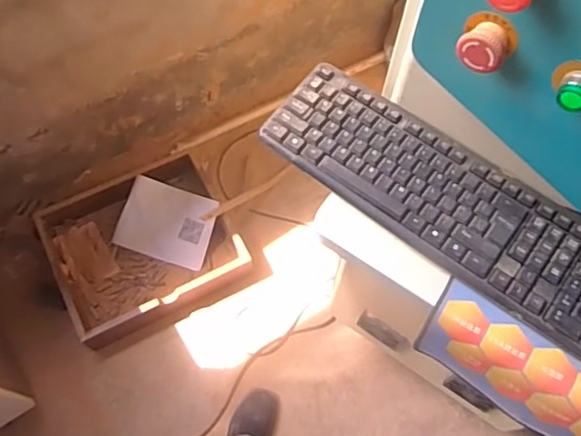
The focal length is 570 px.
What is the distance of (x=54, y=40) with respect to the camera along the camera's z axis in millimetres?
1268

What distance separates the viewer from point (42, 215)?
1554 millimetres

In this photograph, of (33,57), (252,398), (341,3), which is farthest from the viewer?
(341,3)

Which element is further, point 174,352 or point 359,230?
point 174,352

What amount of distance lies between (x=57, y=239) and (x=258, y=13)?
2.758ft

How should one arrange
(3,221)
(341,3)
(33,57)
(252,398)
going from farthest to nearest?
(341,3) → (3,221) → (252,398) → (33,57)

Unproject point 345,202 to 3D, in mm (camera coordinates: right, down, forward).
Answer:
(59, -17, 623)

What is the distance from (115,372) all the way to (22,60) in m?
0.783

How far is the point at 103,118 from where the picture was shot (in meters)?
1.555

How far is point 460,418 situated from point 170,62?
47.03 inches

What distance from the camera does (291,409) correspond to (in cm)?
147.0

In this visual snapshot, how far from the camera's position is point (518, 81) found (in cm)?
48.1

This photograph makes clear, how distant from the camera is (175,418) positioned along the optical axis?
146.4 centimetres

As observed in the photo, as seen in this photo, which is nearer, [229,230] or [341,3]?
[229,230]

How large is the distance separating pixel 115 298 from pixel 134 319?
127 mm

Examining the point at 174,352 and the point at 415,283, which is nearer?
the point at 415,283

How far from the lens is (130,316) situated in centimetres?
146.3

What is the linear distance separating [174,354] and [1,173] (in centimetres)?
65.1

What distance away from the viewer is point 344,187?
612mm

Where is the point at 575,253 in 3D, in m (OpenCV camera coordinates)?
(0.288, 0.036, 0.579)

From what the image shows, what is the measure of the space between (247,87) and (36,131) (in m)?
0.655

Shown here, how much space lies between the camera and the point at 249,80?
179.7 centimetres

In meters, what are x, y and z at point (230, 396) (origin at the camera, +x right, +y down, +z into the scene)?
(-0.156, 0.462, 1.485)
